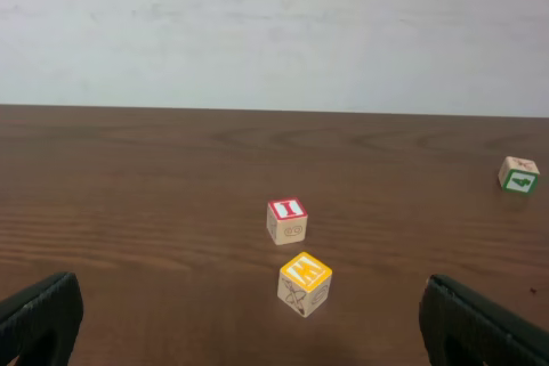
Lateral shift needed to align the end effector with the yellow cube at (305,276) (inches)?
Right: 1.7 inches
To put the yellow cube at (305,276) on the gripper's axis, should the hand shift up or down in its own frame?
Down
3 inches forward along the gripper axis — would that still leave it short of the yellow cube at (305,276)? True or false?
True
